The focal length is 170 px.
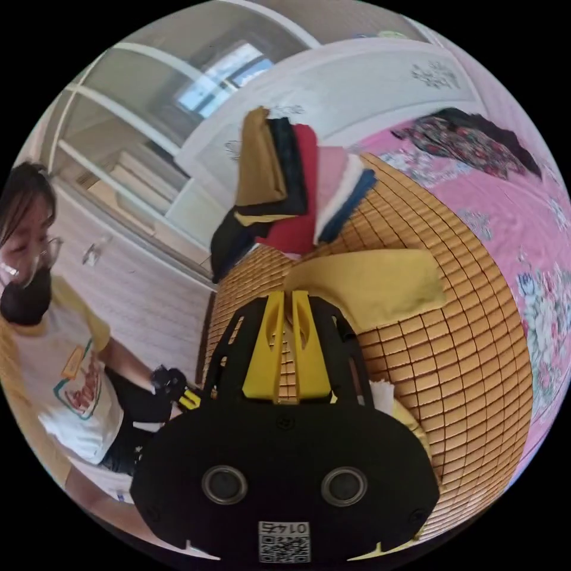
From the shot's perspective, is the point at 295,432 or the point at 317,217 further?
the point at 317,217

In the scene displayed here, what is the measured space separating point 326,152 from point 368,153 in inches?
14.88

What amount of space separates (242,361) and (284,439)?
0.124 feet

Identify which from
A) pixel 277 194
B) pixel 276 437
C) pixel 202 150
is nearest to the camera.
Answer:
pixel 276 437

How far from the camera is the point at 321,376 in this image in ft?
0.21

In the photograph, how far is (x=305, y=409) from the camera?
0.154 feet

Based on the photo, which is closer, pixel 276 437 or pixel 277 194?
pixel 276 437

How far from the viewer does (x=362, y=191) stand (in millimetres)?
377

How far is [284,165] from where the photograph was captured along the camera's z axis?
0.845 ft

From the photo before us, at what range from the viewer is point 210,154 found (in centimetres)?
60.6

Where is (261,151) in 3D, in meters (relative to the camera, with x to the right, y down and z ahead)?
(-0.042, -0.251, 0.240)

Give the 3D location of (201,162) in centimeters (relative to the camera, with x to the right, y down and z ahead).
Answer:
(-41.9, -64.3, 63.3)

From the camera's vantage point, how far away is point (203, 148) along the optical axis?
57.9cm

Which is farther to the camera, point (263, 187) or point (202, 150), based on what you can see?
point (202, 150)

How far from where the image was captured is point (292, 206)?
32.0 cm

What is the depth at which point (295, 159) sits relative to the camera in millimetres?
253

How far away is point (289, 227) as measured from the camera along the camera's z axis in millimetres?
381

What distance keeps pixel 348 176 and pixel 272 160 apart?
220 millimetres

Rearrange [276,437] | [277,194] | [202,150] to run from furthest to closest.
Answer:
[202,150] → [277,194] → [276,437]

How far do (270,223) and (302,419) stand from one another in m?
0.42

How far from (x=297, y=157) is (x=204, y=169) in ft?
2.30

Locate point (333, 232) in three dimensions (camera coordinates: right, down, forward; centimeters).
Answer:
(12.3, -14.2, 38.6)

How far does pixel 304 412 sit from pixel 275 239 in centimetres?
41.7
